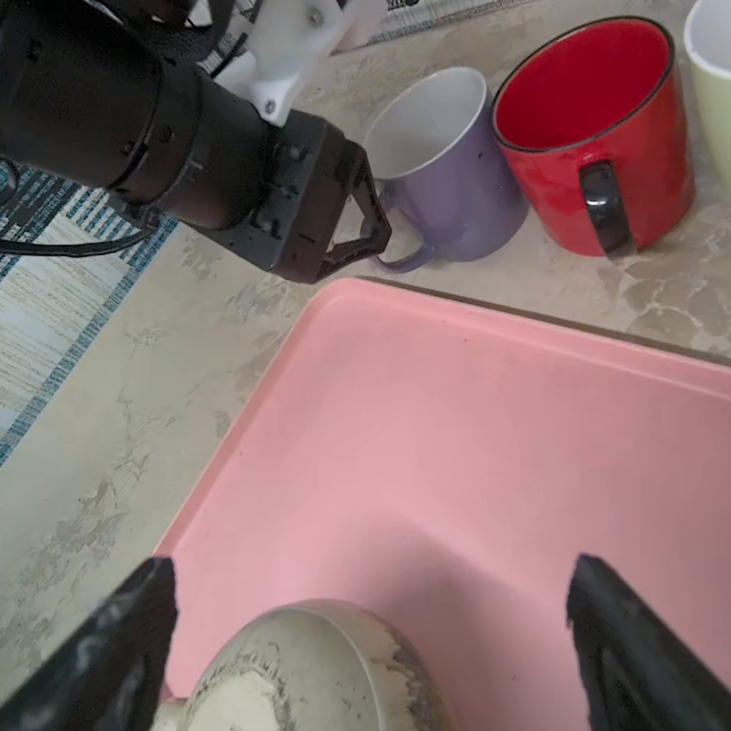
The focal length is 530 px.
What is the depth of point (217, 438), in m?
0.40
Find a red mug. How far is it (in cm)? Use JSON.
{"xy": [617, 61], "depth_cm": 27.8}
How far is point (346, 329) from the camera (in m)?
0.38
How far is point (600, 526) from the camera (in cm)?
22.4
